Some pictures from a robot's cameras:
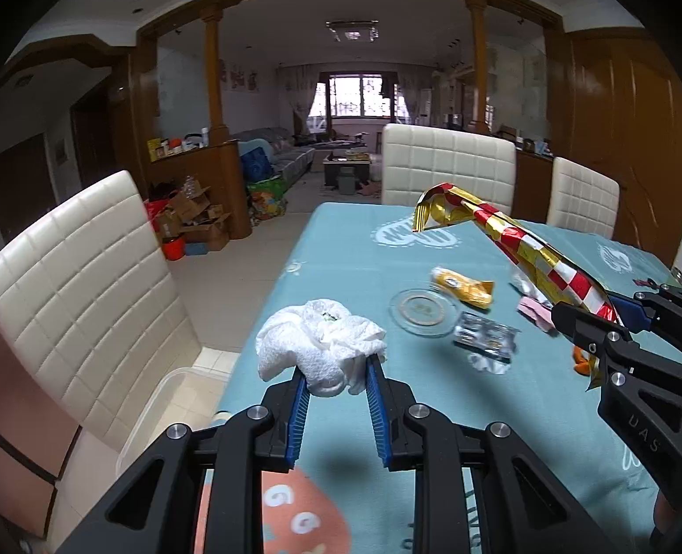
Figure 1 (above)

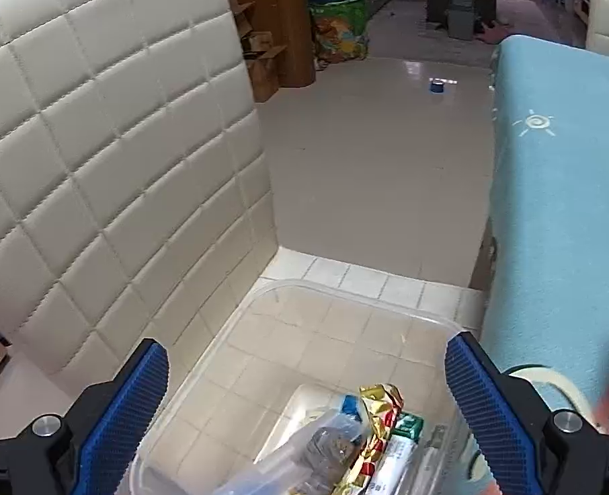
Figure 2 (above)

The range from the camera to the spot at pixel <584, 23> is 2.98 m.
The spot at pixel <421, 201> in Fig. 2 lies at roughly 1.41 m from the camera.
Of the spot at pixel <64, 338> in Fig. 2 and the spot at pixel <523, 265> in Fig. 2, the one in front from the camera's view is the spot at pixel <523, 265> in Fig. 2.
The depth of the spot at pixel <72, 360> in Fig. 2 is 0.32 m.
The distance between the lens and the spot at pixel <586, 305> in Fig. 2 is 0.18 m.
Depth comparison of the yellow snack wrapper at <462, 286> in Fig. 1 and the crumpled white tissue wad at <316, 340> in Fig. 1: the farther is the yellow snack wrapper.
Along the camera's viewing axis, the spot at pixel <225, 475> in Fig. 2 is 0.41 m out.
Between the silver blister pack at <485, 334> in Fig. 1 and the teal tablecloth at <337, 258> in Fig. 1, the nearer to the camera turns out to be the silver blister pack.
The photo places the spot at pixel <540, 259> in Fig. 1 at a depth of 0.12 m.
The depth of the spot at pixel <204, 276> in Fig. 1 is 1.77 m.
